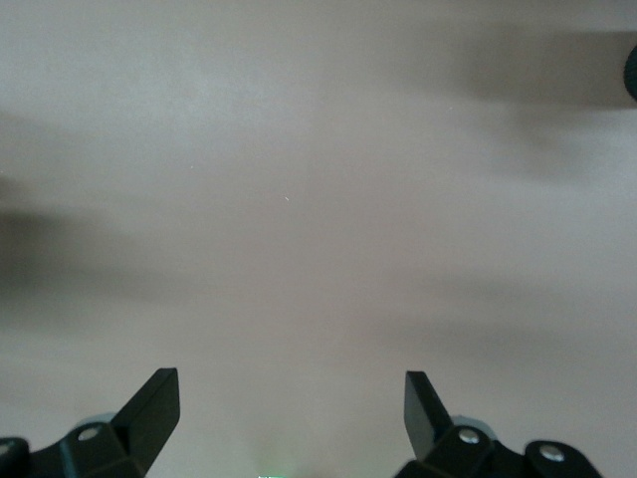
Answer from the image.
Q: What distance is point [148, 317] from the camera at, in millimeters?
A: about 628mm
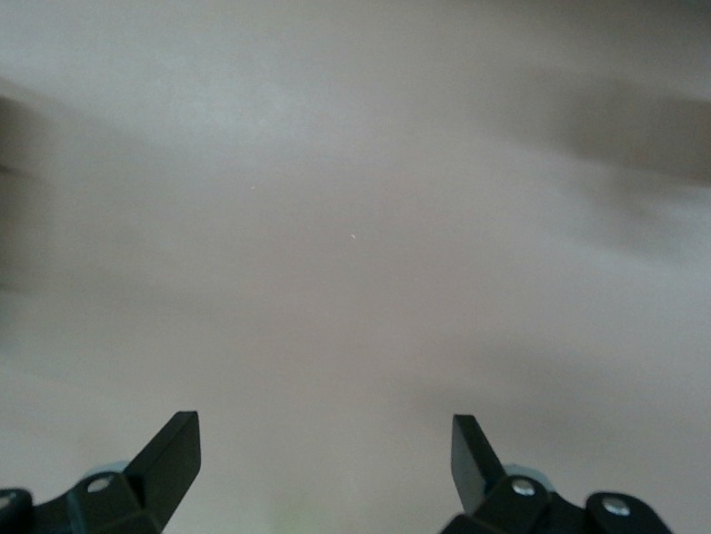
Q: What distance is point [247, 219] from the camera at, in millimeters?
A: about 588mm
